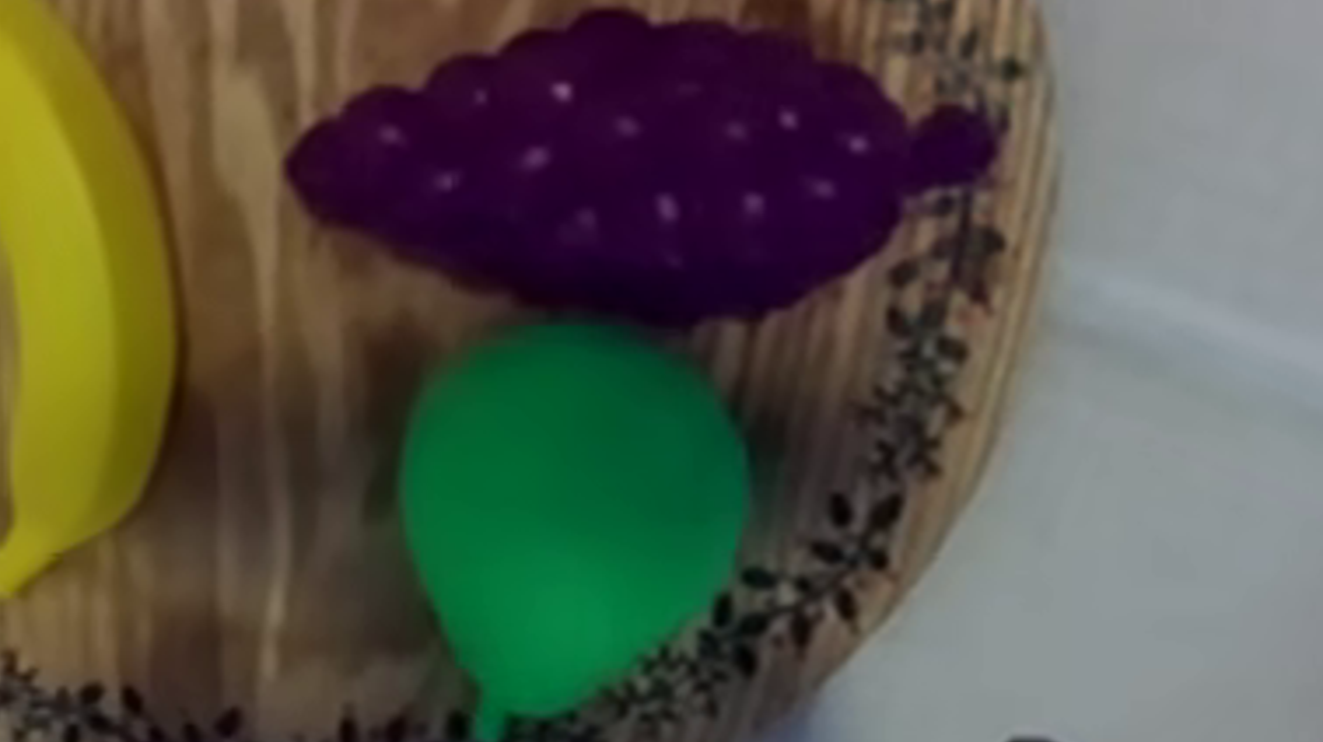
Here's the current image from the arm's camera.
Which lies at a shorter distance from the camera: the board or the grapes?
The grapes, by the look of it.
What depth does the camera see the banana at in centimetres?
Depth: 26.7 cm.
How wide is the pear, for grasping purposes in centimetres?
6.9 cm or so.
